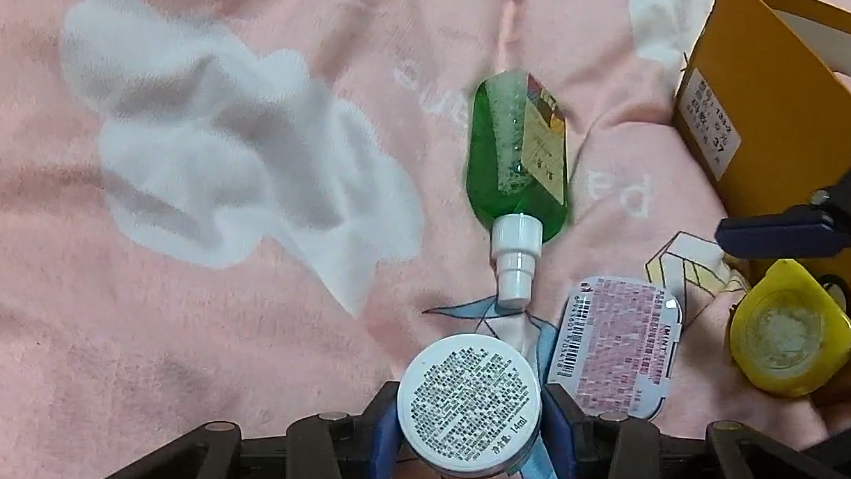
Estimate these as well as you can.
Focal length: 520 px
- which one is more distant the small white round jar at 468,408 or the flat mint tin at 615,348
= flat mint tin
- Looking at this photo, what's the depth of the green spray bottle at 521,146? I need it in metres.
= 0.224
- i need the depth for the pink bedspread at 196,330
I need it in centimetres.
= 11.4
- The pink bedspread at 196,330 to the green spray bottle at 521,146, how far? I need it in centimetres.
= 15.8
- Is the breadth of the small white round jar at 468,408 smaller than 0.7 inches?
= No.
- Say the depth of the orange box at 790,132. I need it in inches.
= 8.4
